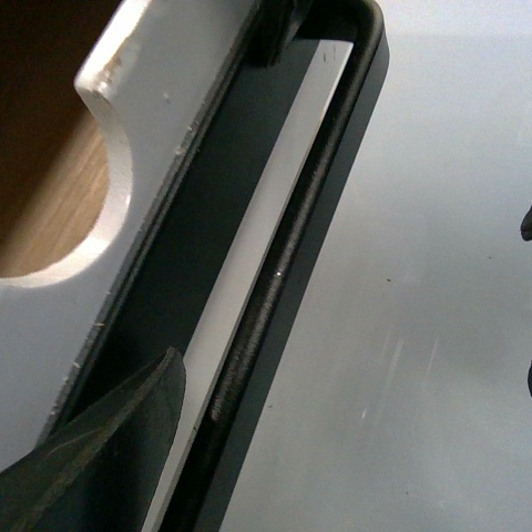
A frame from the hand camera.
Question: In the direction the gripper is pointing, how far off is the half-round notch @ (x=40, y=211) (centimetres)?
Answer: 10.5 cm

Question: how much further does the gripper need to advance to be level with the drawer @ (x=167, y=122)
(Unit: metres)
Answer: 0.017 m

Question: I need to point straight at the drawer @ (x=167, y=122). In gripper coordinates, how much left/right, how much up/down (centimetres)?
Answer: 3.8 cm left, 5.1 cm up

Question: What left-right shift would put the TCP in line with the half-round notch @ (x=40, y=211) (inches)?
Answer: 5.1 in left

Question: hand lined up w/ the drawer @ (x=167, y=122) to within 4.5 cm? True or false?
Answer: false

